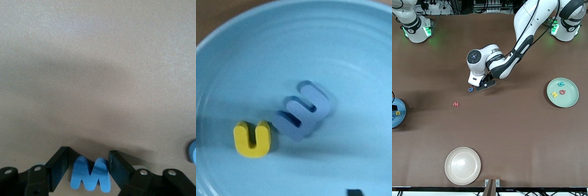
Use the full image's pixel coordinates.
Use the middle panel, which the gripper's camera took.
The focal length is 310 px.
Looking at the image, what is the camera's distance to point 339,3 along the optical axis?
0.156m

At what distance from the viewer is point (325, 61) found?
0.607 feet

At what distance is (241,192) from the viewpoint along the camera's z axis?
221 millimetres

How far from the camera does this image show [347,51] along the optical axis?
7.17 inches

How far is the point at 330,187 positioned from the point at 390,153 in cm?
4.8

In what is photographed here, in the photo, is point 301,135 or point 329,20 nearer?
point 329,20

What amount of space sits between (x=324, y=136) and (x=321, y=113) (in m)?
0.018

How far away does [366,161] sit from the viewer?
0.210 meters

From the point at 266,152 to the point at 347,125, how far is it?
55 mm

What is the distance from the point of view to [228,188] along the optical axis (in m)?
0.219

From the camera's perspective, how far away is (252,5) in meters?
0.178

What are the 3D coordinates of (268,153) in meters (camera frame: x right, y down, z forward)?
(-0.017, 0.037, 0.210)

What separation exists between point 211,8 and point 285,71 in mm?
59

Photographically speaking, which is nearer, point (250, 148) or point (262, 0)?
point (262, 0)

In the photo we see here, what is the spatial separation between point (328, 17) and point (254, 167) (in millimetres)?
113

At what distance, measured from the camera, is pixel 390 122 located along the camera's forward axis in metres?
0.199

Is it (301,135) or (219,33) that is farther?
(301,135)

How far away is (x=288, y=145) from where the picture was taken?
20.8 centimetres

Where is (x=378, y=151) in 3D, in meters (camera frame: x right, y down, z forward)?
(0.056, 0.035, 0.207)

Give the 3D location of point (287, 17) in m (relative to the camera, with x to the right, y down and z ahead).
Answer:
(-0.004, -0.045, 0.167)

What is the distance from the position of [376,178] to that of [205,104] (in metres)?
0.125
